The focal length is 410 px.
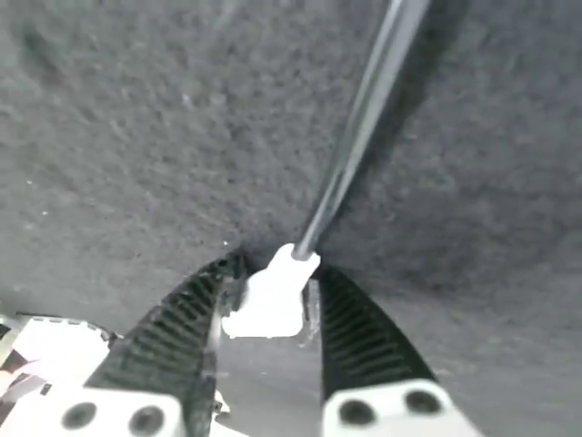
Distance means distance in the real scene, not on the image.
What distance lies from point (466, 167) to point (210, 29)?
0.166ft

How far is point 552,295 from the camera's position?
0.094 meters

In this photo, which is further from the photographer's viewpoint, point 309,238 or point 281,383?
point 281,383

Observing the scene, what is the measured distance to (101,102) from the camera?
0.091 metres

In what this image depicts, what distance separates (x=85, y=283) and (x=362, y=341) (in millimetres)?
154

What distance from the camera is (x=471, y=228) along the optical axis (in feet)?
0.282

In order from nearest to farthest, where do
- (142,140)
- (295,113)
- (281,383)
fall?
(295,113)
(142,140)
(281,383)

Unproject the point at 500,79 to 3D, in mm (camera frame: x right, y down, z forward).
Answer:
(29, -20, 60)

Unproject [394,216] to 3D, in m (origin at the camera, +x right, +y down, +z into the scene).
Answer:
(0.021, -0.001, 0.090)

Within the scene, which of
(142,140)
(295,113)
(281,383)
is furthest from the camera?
(281,383)

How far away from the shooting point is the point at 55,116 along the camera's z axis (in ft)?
0.328

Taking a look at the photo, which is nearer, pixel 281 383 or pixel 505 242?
pixel 505 242

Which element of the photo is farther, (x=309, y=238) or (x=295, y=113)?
(x=309, y=238)

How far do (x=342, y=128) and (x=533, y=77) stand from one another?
31 millimetres

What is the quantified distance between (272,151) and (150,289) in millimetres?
112

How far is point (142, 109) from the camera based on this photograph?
0.291ft

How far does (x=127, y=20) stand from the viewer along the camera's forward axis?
72mm

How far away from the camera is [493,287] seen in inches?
3.89

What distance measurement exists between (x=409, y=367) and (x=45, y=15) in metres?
0.100

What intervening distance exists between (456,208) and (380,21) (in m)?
0.041

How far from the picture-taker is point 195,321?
0.100m

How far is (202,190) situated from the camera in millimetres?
105

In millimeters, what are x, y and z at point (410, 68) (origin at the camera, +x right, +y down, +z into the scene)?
(17, -23, 63)
